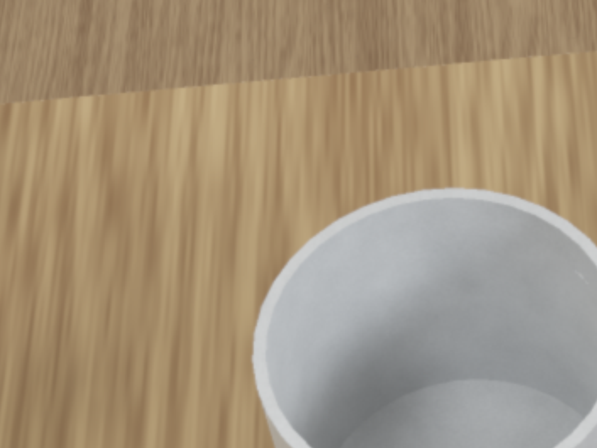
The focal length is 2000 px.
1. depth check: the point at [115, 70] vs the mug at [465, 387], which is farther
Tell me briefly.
The farther one is the point at [115, 70].
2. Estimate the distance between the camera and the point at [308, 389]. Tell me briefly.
Maybe 0.522 m.
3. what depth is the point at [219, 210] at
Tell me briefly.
0.620 m or so.
